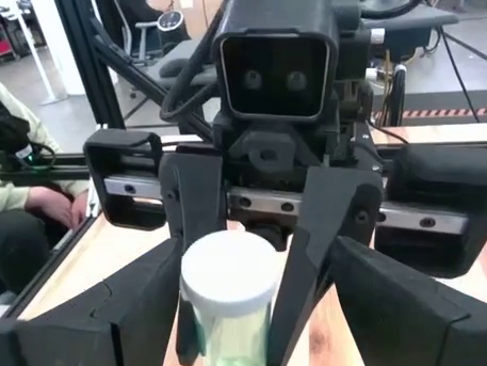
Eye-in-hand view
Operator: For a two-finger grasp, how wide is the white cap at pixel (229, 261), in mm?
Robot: Something like 25 millimeters.
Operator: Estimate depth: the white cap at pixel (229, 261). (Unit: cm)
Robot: Close to 9.3 centimeters.
